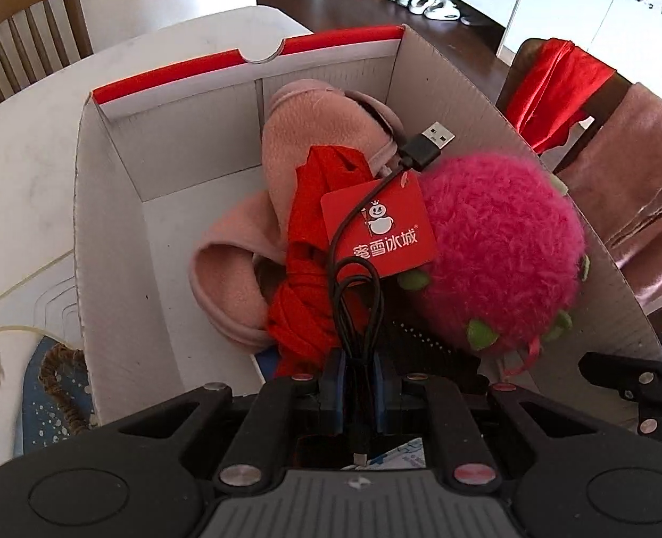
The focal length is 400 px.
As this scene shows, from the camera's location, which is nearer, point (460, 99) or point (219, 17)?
point (460, 99)

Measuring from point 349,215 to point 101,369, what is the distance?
0.377 ft

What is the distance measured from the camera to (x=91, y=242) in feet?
0.490

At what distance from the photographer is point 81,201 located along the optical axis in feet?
0.481

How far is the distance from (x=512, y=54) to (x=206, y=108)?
1.943 m

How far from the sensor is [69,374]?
0.214 metres

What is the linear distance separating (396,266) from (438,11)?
2.205 m

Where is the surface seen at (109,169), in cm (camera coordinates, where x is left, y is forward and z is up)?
(12.8, 20.0, 5.6)

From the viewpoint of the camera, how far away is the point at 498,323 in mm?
151

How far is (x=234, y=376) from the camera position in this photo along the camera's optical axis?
8.74 inches

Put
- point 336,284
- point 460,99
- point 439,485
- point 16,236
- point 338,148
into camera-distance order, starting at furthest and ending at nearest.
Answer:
point 16,236
point 460,99
point 338,148
point 336,284
point 439,485

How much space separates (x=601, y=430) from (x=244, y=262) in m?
0.165

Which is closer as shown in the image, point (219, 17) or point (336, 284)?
point (336, 284)

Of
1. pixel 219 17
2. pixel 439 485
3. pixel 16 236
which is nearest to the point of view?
pixel 439 485

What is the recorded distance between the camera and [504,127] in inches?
7.41

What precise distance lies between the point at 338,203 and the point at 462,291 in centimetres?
6.4

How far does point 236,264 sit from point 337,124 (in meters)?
0.093

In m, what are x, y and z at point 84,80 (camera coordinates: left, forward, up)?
(0.284, 0.356, 0.212)

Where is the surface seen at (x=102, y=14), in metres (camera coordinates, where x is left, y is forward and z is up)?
(0.645, 0.805, 0.692)

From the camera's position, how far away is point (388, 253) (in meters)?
0.161

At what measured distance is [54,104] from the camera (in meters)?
0.337

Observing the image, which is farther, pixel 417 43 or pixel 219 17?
pixel 219 17

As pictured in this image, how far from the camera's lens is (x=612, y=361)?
14.6 centimetres
